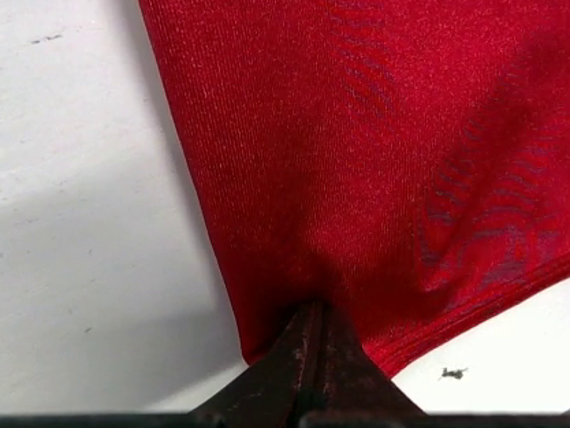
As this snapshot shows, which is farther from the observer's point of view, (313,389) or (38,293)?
(38,293)

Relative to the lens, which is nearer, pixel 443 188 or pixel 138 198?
pixel 138 198

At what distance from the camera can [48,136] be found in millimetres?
108

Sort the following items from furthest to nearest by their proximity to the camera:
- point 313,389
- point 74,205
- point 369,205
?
point 369,205
point 74,205
point 313,389

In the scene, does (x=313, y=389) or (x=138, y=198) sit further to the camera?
(x=138, y=198)

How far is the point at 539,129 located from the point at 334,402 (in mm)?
118

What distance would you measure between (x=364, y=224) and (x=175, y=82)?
5.9 cm

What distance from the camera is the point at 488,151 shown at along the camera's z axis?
0.152 metres

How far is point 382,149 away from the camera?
137mm

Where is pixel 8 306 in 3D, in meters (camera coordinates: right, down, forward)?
(-0.058, 0.020, 0.117)

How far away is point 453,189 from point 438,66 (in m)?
0.036

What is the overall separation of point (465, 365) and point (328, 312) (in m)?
0.086

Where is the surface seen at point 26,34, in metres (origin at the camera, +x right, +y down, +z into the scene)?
(-0.044, -0.031, 0.100)

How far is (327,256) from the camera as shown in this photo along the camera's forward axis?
139 mm

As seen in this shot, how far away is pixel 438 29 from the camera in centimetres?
13.1

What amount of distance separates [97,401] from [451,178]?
0.111 meters

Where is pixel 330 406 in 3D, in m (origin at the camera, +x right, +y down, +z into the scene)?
(0.007, 0.029, 0.077)

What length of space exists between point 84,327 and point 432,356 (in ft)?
0.374

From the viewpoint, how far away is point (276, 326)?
143mm

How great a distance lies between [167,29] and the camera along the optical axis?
0.108 m

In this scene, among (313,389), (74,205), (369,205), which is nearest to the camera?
(313,389)

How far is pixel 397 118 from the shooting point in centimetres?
13.5

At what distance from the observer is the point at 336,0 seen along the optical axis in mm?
119
